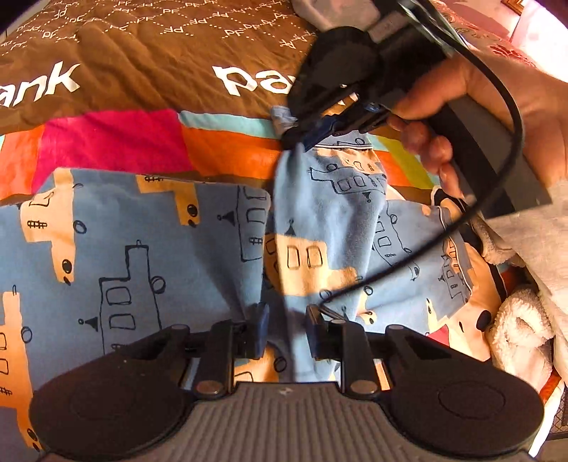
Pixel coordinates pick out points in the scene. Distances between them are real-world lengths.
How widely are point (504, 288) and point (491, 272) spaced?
52 millimetres

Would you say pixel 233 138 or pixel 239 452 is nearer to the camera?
pixel 239 452

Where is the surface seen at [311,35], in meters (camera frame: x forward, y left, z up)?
(0.429, -0.054, 0.454)

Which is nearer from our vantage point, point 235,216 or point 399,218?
point 235,216

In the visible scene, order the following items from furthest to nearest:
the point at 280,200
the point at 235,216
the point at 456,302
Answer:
the point at 456,302 → the point at 280,200 → the point at 235,216

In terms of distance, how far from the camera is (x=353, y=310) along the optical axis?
19.0 cm

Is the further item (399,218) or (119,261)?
(399,218)

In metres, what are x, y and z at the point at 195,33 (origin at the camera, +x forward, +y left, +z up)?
(0.290, 0.143, 0.331)

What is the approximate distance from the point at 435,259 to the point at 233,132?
259mm

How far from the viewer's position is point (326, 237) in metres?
0.206

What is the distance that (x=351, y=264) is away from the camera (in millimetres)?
210

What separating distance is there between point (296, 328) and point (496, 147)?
165 millimetres

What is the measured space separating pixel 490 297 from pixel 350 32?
0.395 m

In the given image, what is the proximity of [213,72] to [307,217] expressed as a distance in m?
0.222

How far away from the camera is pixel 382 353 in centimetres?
9.1

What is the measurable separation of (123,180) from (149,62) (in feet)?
0.637

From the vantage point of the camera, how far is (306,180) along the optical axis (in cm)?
23.3

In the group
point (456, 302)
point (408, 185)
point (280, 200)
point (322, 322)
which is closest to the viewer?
point (322, 322)

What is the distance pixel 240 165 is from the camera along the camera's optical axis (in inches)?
8.57

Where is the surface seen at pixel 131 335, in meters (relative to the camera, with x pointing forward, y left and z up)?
(0.131, 0.093, -0.053)

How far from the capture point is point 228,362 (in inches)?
2.76

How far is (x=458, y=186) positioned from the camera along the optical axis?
0.142 metres

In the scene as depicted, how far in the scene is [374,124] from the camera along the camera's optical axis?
0.214 m
